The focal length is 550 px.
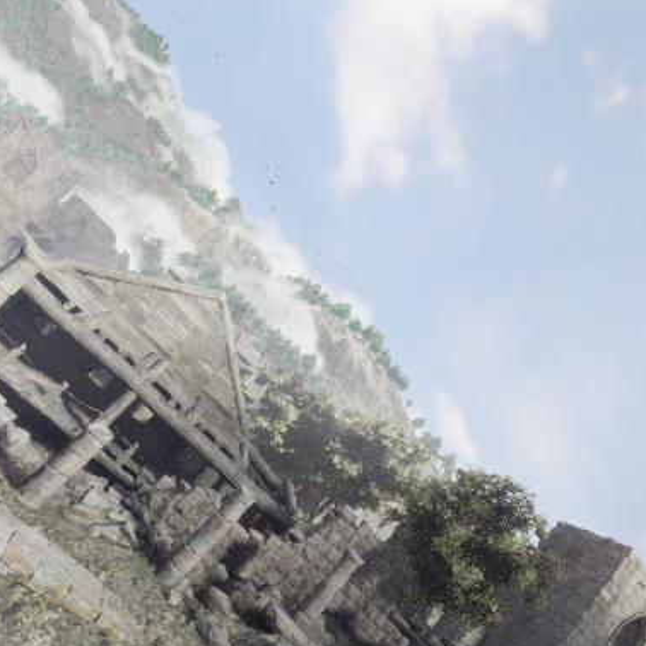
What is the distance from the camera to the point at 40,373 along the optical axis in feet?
57.2

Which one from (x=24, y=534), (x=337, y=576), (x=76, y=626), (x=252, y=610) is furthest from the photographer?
(x=337, y=576)

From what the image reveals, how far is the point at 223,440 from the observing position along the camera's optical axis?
17854 millimetres

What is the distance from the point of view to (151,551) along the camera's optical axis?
1315 cm

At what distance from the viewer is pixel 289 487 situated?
19645mm

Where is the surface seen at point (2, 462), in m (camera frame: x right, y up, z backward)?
(-7.40, -3.32, -12.72)

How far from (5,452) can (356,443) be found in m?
20.1

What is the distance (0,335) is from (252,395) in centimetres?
2581

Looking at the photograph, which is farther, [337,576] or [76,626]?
[337,576]

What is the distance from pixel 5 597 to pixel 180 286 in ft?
42.6

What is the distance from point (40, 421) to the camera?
58.5 ft

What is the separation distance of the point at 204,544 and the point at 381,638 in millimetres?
8178

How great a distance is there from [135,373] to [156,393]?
88 centimetres

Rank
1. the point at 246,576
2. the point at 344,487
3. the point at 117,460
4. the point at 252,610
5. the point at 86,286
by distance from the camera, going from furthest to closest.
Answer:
the point at 344,487 → the point at 86,286 → the point at 117,460 → the point at 246,576 → the point at 252,610

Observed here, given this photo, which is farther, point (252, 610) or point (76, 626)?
point (252, 610)

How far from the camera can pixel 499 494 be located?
19144 millimetres

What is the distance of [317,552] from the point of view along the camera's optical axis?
16.1 meters

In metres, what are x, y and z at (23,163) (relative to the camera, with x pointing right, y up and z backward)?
(-25.36, 13.03, -50.07)

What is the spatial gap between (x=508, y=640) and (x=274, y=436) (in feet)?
53.2

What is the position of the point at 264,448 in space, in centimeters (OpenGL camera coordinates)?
(-352, -781, -3258)

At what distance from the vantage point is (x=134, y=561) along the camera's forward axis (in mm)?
12145

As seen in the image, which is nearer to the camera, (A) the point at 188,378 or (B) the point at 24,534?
(B) the point at 24,534

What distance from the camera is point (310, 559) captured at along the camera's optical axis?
1602 cm
